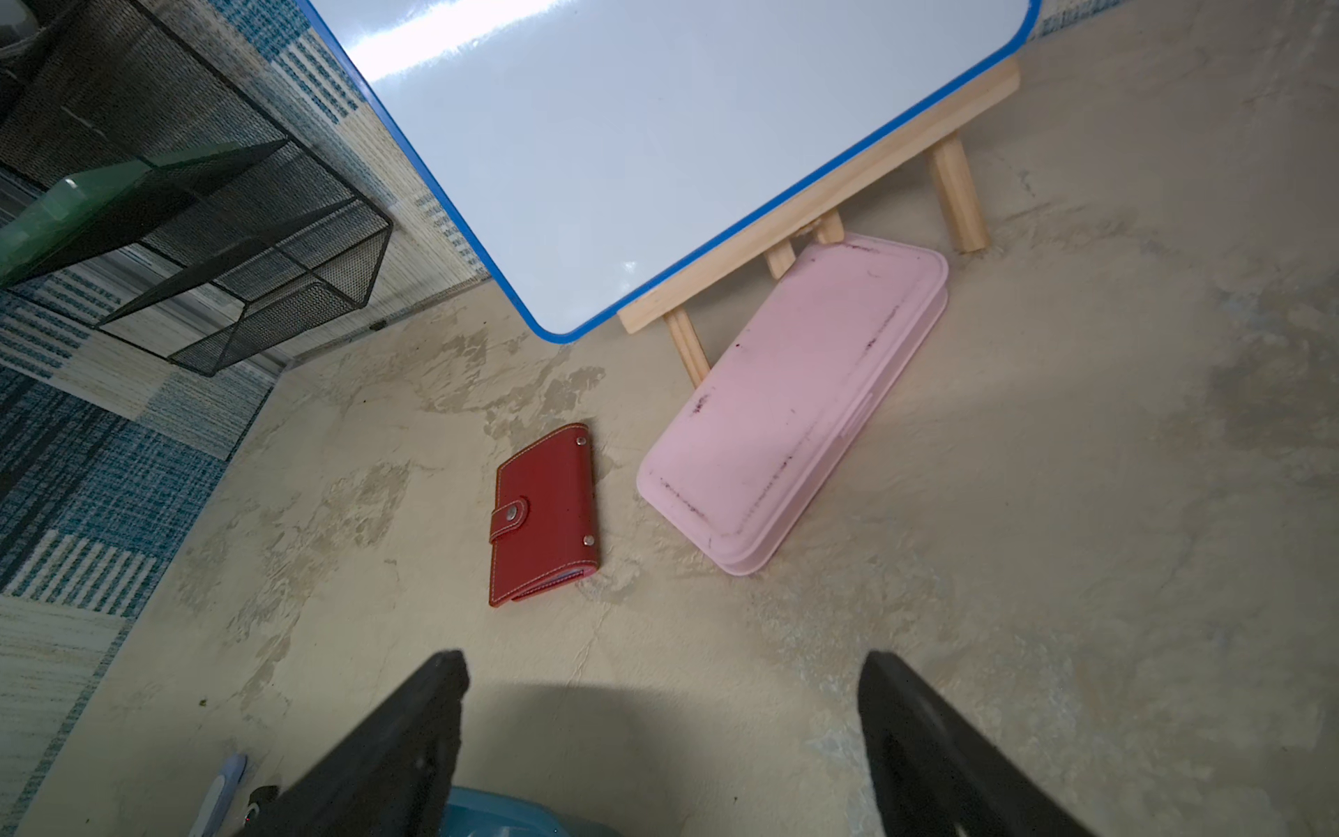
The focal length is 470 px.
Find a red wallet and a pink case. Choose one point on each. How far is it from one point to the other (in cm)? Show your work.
Red wallet: at (541, 533), depth ≈ 31.0 cm
Pink case: at (746, 455), depth ≈ 25.4 cm
Offset across the image ≈ 13.6 cm
Depth offset = 31.0 - 25.4 = 5.6 cm
Distance = sqrt(offset across the image^2 + depth offset^2) = sqrt(13.6^2 + 5.6^2) = 14.7 cm
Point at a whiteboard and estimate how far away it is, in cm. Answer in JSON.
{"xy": [602, 132], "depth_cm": 24.0}
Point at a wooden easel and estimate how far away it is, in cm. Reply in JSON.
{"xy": [927, 134], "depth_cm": 23.3}
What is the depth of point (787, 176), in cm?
25.0
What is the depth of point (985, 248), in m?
0.283
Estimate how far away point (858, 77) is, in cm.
23.2
